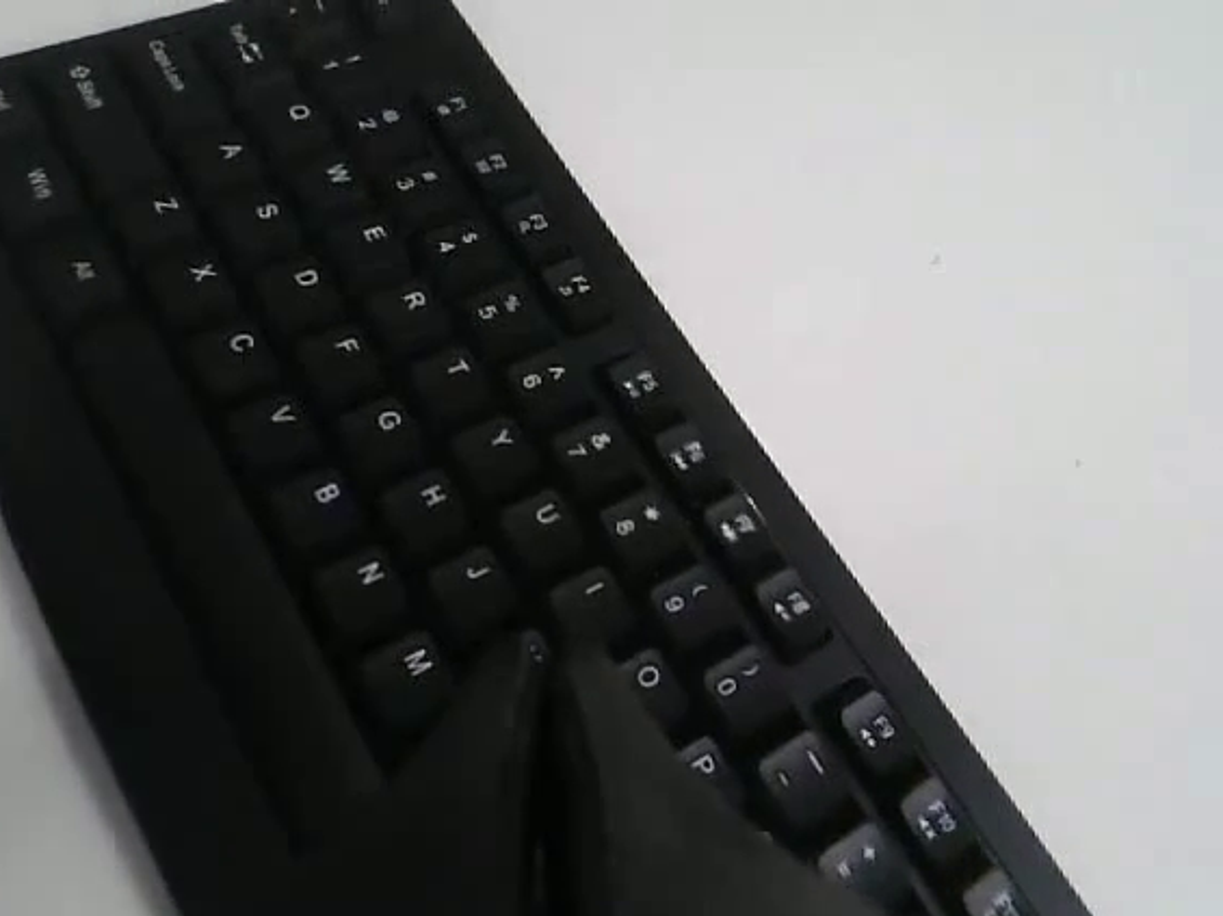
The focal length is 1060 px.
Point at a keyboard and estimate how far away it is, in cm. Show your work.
Pixel: (330, 399)
Opposite edges: (146, 832), (739, 418)
Span in the image = √((739 - 146)² + (832 - 418)²) = 723 px
Real span ≈ 14.8 cm
Distance = focal length × real span / span in the image = 1060 × 14.8 / 723 = 21.7 cm
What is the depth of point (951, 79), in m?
0.35
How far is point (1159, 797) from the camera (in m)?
0.25
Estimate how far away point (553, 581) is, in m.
0.21
